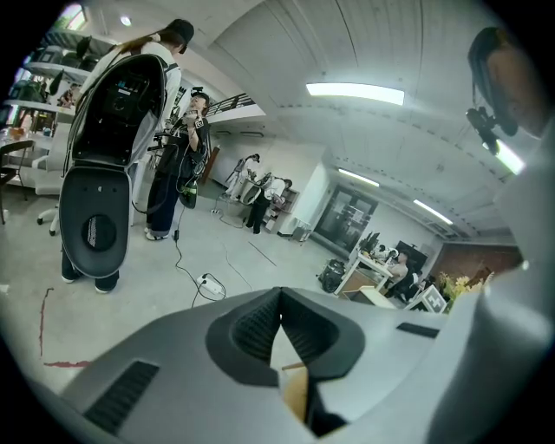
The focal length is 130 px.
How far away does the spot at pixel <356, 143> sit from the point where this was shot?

239.7 cm

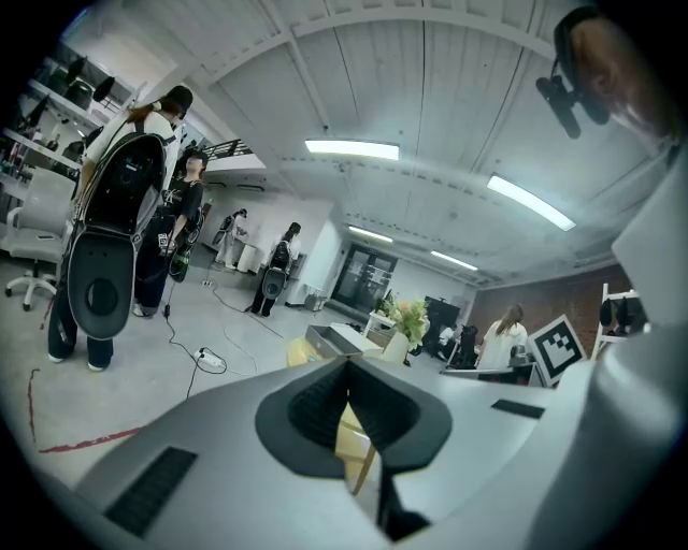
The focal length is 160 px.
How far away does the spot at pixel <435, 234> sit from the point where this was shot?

341.6 cm

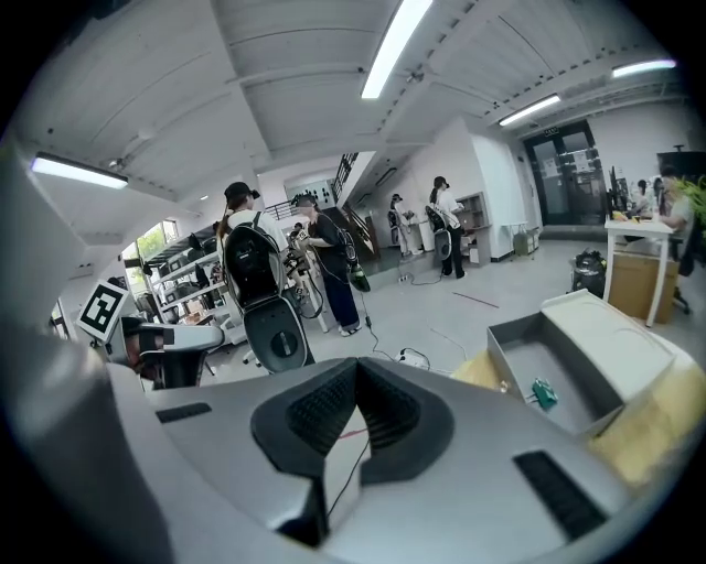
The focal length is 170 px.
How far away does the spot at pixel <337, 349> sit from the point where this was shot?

161.0 cm

